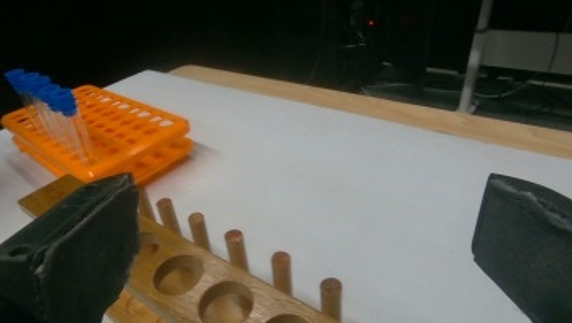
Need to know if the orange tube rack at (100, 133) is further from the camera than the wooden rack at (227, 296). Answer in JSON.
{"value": true}

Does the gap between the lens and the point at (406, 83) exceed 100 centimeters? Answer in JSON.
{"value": true}

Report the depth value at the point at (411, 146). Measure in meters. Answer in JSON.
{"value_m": 0.384}

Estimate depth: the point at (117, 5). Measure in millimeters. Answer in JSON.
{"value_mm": 1215}

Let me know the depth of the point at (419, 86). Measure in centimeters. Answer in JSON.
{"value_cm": 168.8}

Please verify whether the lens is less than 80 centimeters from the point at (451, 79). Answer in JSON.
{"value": false}

